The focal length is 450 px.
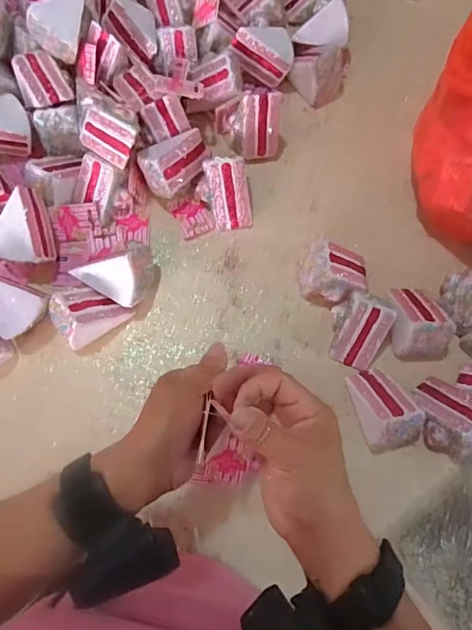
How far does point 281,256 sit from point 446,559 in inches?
16.09

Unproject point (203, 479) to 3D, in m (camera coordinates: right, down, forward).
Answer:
(-0.037, 0.188, 0.510)

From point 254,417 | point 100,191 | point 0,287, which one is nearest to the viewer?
point 254,417

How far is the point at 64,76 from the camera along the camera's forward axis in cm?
63.4

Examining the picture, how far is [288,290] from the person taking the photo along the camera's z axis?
0.581m

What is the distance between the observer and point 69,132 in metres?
0.608

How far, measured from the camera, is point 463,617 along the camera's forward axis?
0.489 metres

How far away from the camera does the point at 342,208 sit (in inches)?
24.94

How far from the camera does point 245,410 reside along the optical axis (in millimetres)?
292

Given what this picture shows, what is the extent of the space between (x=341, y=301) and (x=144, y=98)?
36.6 centimetres

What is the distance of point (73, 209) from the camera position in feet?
1.931

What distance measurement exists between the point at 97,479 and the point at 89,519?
0.028 meters

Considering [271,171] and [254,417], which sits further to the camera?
[271,171]

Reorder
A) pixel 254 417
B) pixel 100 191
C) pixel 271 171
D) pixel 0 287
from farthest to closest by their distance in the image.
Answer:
pixel 271 171 > pixel 100 191 > pixel 0 287 > pixel 254 417

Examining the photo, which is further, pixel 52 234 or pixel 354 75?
pixel 354 75

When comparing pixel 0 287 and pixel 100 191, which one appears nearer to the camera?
pixel 0 287

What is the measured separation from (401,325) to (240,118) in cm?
34.0

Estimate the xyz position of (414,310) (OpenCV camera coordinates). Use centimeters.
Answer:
(21.3, -0.6, 53.2)

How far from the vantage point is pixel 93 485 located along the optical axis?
315 millimetres

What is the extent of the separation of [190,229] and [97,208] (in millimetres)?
124

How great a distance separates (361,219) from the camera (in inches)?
24.79

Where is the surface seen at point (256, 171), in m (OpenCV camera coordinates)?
(0.029, -0.208, 0.644)

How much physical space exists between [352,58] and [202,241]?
407 mm
